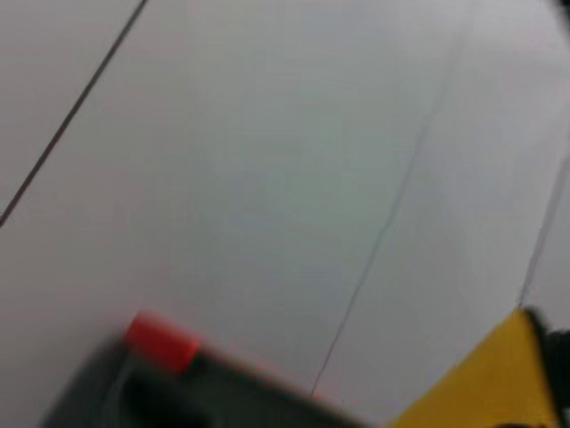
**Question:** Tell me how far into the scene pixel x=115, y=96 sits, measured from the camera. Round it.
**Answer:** 0.45 m

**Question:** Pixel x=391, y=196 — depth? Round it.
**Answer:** 0.71 m

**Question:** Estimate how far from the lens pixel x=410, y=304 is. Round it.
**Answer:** 0.75 m

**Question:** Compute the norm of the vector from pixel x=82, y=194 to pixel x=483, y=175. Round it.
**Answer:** 0.64 m

